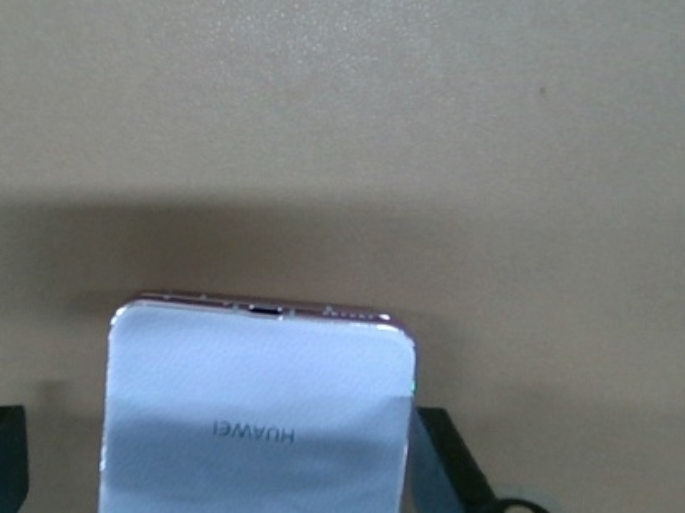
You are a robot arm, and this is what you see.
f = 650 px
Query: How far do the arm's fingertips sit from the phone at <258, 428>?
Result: about 12 mm
